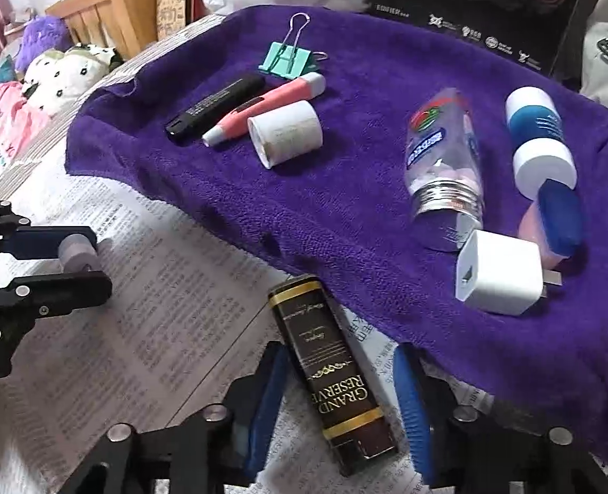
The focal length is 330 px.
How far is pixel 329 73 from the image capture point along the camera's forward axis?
0.223 meters

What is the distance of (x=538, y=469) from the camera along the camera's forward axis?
4.9 centimetres

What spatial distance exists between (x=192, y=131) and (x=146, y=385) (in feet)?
0.495

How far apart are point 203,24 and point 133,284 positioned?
37.5 cm

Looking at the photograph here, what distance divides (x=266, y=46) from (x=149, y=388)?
276 mm

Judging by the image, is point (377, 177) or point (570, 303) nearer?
point (570, 303)

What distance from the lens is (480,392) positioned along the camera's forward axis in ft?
0.348

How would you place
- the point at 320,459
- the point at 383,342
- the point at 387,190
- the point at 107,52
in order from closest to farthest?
the point at 320,459, the point at 383,342, the point at 387,190, the point at 107,52

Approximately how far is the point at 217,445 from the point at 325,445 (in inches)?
2.11

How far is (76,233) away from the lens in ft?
0.490

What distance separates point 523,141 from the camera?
0.456ft

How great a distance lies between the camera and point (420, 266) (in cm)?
13.4

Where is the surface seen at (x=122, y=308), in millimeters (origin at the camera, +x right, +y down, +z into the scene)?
(-92, 29, 143)

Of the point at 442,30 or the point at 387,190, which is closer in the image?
the point at 387,190

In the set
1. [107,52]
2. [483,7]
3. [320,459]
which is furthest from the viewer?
[107,52]

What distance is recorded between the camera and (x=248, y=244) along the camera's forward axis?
13.5cm

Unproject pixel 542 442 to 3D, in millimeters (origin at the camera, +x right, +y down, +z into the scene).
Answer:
(59, 49, 54)

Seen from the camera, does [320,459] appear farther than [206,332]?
No

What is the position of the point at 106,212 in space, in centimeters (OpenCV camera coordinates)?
(-12.6, -2.3, 17.9)

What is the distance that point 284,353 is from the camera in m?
0.112

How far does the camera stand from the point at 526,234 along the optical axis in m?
0.123

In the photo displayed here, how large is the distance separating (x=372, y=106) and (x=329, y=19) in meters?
0.114

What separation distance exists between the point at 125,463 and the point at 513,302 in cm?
13.2
